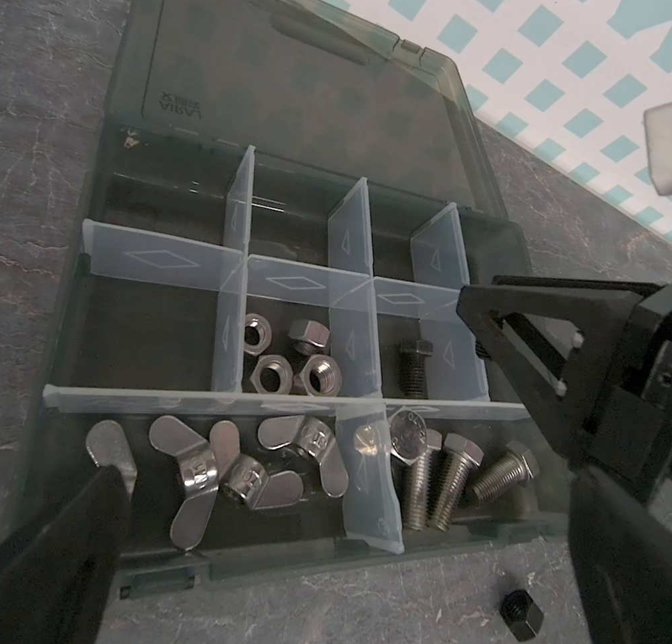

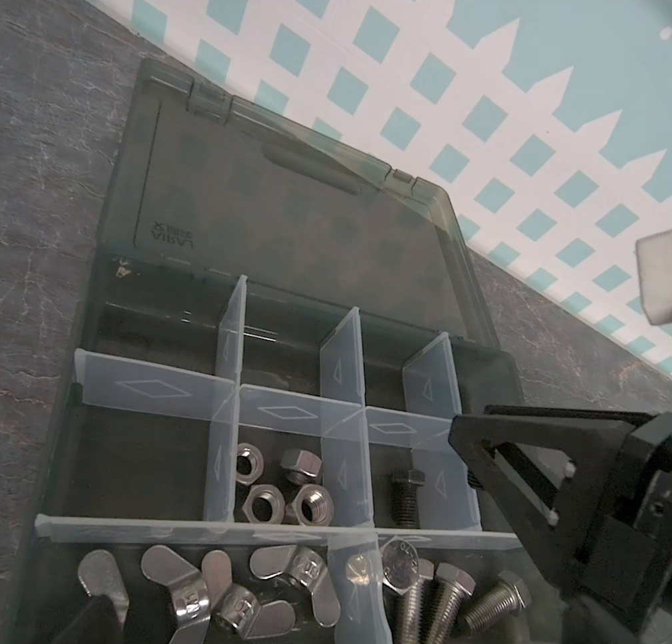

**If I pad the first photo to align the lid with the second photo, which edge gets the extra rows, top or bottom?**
top

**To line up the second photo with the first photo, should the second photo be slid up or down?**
up

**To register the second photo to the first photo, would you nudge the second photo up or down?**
up

